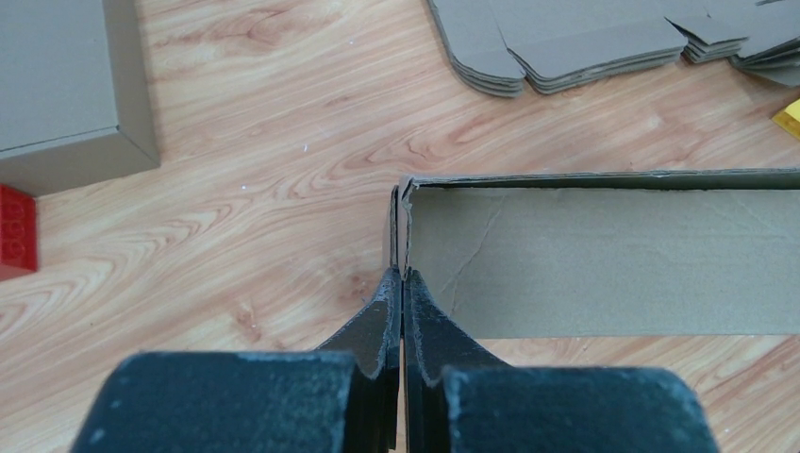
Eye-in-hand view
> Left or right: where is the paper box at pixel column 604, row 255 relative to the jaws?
Right for the paper box at pixel column 604, row 255.
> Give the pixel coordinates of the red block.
column 13, row 231
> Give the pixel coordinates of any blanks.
column 567, row 47
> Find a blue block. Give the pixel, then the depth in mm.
I can't tell, because I don't see any blue block.
